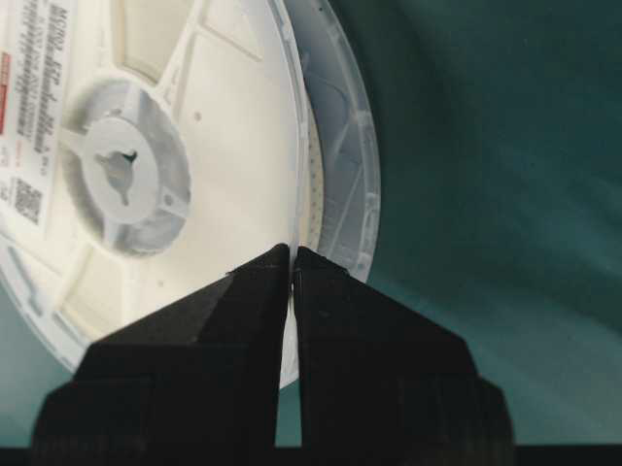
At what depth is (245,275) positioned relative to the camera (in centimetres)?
13.5

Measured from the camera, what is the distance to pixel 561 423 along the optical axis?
16.1 cm

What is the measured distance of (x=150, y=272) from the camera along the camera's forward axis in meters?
0.216

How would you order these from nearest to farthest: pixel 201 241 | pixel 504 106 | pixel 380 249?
1. pixel 504 106
2. pixel 380 249
3. pixel 201 241

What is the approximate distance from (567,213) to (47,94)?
0.175 metres

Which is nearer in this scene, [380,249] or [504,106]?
[504,106]

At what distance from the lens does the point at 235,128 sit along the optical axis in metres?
0.188

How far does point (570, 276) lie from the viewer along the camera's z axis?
15.0 centimetres

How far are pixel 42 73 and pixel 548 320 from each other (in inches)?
7.20

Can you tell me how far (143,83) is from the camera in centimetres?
19.8

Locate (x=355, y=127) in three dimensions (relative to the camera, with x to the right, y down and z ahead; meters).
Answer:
(0.013, -0.032, 0.175)

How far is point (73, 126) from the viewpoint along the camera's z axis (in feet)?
0.720

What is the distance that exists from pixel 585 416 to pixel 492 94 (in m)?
0.083

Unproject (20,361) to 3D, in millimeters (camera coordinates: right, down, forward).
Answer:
(-128, 54, 282)

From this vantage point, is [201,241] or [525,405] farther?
[201,241]

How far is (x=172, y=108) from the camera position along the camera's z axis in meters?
0.193

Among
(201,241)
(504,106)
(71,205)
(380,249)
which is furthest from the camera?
(71,205)

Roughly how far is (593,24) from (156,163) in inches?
5.12

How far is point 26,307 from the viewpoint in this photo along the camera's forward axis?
0.255 meters

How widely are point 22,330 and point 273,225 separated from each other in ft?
0.490

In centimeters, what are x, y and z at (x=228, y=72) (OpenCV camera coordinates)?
(-2.3, -5.0, 18.5)

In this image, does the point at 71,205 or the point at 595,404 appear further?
the point at 71,205

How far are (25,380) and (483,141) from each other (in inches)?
9.16
